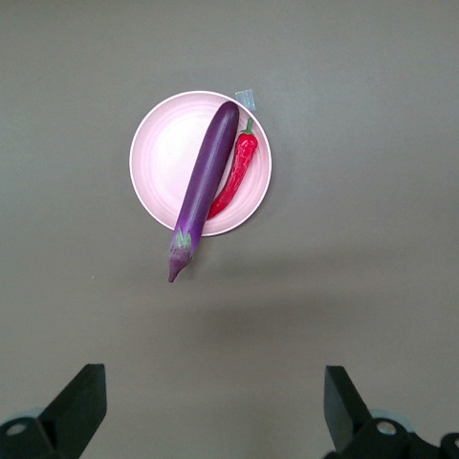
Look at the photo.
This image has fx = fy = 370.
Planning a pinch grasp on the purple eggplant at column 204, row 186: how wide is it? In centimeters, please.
approx. 3.7 centimeters
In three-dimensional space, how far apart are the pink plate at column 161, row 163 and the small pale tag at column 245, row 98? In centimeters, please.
approx. 14.8 centimeters
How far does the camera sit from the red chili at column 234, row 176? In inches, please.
approx. 20.2 inches
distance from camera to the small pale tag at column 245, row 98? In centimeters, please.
approx. 51.2 centimeters
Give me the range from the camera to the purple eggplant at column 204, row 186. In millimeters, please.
approx. 496 millimeters
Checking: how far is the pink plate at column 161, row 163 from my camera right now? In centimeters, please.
approx. 52.6 centimeters
